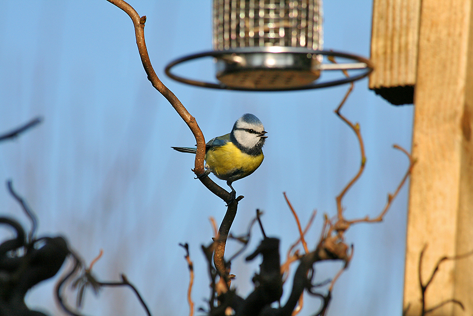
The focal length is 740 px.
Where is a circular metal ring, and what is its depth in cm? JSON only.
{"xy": [278, 49], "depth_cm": 58.9}
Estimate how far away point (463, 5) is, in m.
0.66
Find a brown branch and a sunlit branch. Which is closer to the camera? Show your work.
Brown branch: pixel (361, 149), depth ≈ 68.4 cm
Sunlit branch: pixel (298, 223), depth ≈ 59.9 cm
Comparison: 59.9 < 68.4
Answer: sunlit branch
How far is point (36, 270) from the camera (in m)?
0.43
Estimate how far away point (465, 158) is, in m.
0.64
